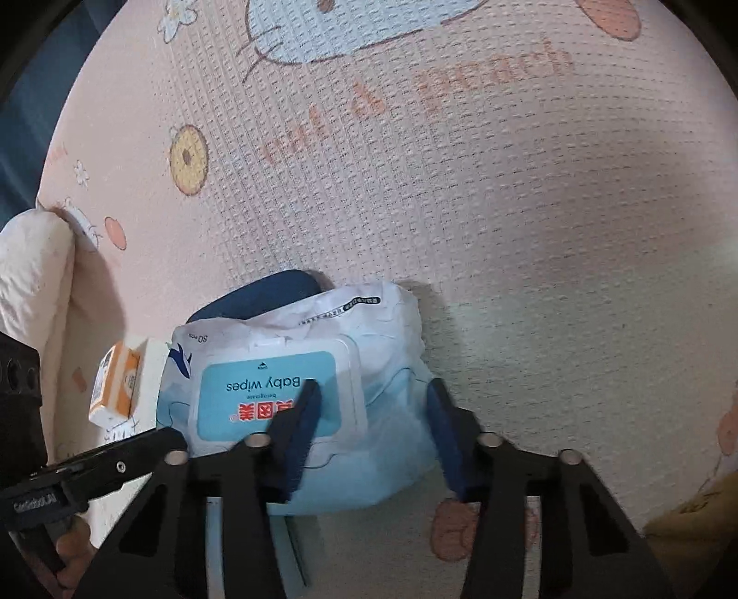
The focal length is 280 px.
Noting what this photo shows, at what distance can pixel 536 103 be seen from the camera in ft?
0.363

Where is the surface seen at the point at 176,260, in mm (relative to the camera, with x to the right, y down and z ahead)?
(-204, -50, 244)

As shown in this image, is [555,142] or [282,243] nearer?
[555,142]

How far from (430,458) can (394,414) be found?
2.7cm

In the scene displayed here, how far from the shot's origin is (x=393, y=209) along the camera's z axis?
0.163m

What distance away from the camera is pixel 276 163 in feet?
0.550

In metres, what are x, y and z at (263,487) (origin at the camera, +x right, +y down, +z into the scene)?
(-0.030, 0.050, 0.063)

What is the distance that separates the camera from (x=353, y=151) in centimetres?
15.3

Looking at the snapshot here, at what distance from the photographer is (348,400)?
127 millimetres

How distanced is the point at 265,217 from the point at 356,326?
0.366 feet

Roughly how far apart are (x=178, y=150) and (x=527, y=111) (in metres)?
0.262

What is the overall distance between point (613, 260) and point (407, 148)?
142 mm

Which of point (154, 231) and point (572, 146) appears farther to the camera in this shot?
point (154, 231)

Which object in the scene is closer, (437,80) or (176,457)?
(176,457)

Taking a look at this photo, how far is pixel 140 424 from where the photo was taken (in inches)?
10.19

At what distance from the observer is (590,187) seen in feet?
0.394

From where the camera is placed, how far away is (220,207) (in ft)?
0.637
